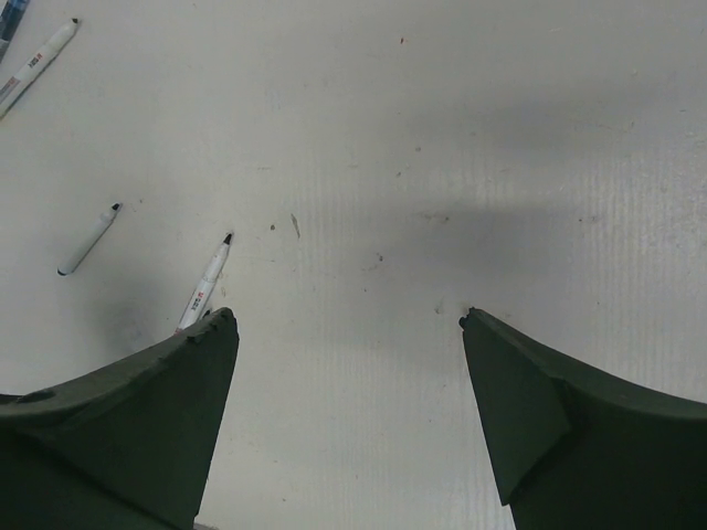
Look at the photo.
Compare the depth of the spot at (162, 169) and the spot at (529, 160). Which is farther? spot at (162, 169)
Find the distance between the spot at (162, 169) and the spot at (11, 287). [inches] 8.3
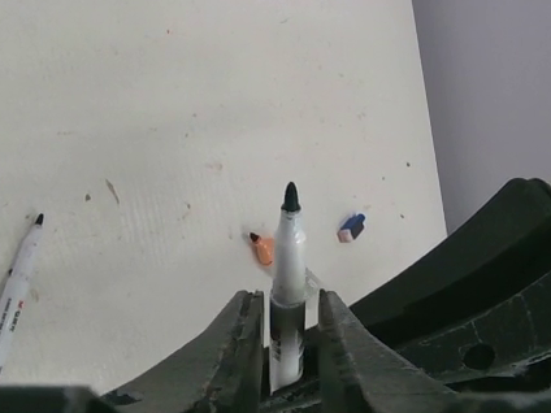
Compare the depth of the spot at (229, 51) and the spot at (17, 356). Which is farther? spot at (229, 51)
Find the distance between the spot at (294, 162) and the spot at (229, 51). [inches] 4.1
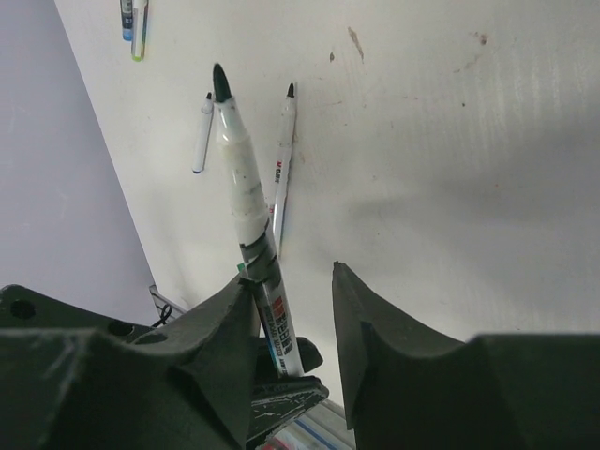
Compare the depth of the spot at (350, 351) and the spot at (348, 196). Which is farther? spot at (348, 196)
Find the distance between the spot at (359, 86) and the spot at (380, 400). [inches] 5.5
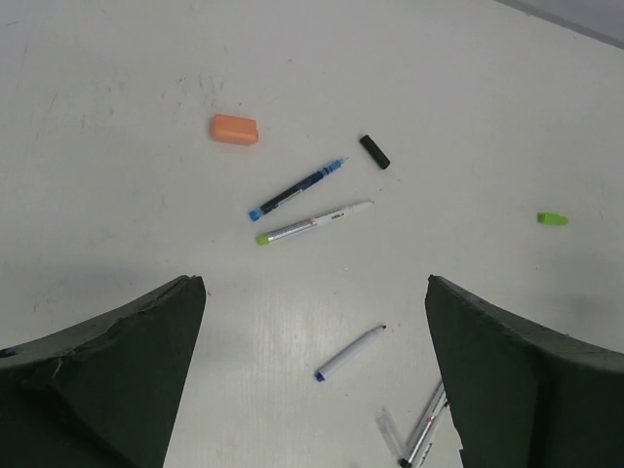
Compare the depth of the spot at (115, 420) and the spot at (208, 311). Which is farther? spot at (208, 311)
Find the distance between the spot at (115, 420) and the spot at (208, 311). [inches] 10.1
